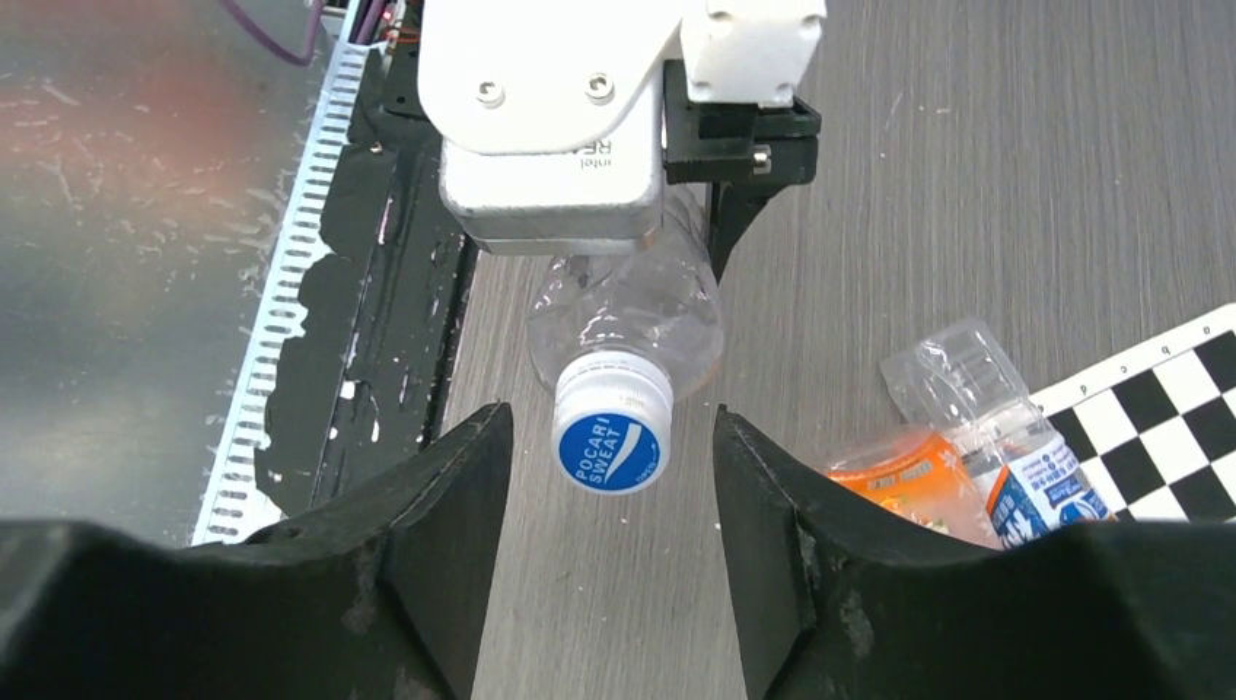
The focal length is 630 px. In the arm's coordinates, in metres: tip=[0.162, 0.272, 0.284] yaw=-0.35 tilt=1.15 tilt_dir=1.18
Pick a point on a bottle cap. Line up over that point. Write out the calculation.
Bottle cap: at (615, 393)
Going straight down, the gripper lands at: (608, 423)
Error right in the picture ≈ 0.002 m
Error up in the picture ≈ 0.007 m
Picture right, in the arm's axes = (cos(yaw), sin(yaw)) = (cos(-0.35), sin(-0.35)) = (0.939, -0.343)
Picture up, in the arm's axes = (-sin(yaw), cos(yaw)) = (0.343, 0.939)
Move = error right × picture right + error up × picture up = 0.002 × (0.939, -0.343) + 0.007 × (0.343, 0.939) = (0.004, 0.006) m
New position = tip + move = (0.162, 0.272) + (0.004, 0.006) = (0.166, 0.278) m
Length of the move = √(0.004² + 0.006²) = 0.007 m
Lined up already (within 0.02 m)? 0.007 < 0.02, so yes
